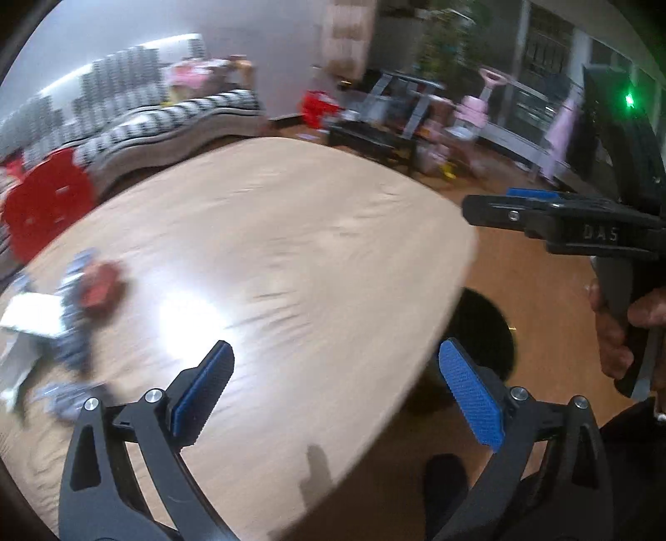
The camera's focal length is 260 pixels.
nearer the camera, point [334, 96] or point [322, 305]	Point [322, 305].
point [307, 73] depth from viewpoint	178.3 cm.
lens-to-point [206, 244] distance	26.3 cm.
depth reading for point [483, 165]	160.6 cm.
